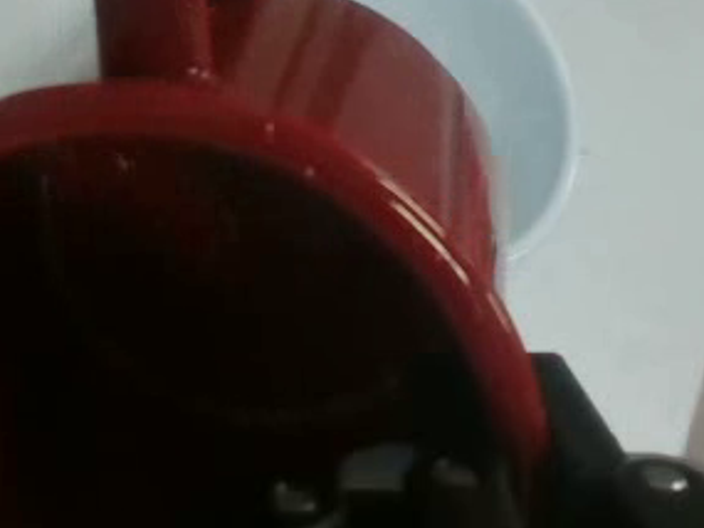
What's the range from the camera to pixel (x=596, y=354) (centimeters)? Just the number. 54.0
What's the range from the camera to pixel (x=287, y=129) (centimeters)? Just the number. 15.3
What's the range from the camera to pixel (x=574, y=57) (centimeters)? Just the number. 59.5
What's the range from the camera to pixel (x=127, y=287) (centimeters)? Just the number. 22.1
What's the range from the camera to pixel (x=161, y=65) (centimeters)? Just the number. 16.2
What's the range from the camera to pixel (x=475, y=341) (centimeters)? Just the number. 15.7
